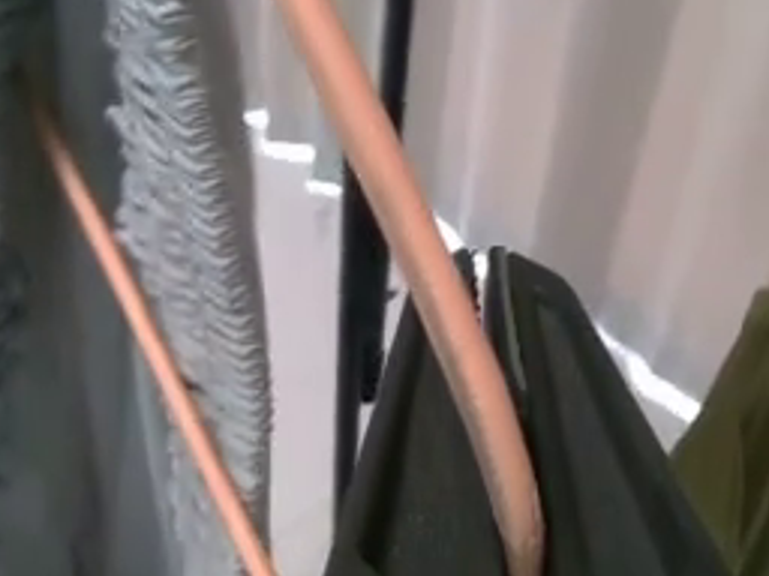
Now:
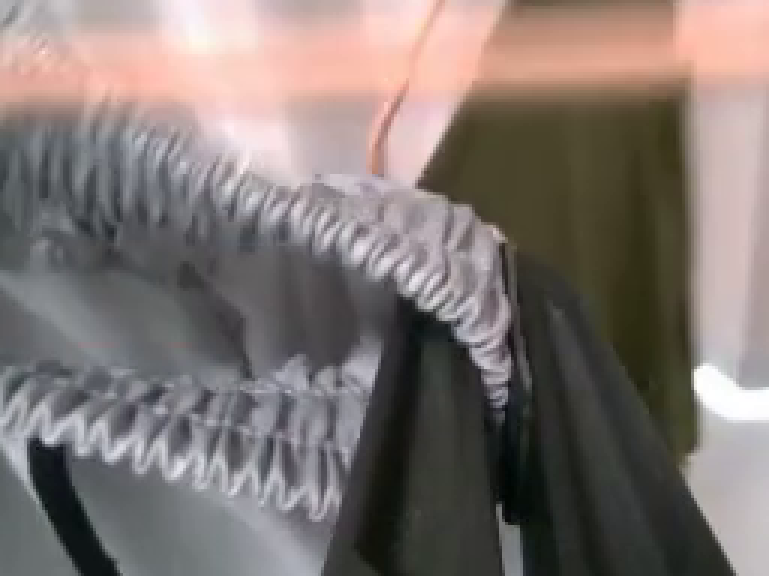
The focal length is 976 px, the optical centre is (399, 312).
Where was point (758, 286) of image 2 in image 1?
out of view
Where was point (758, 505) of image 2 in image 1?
out of view
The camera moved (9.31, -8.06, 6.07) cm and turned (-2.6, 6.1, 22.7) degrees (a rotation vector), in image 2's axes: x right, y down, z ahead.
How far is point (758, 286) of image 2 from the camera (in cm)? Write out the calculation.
In image 1: out of view, so can't triangulate
Depth ≈ 127.3 cm
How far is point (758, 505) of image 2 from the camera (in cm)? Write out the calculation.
In image 1: out of view, so can't triangulate
Depth ≈ 135.1 cm
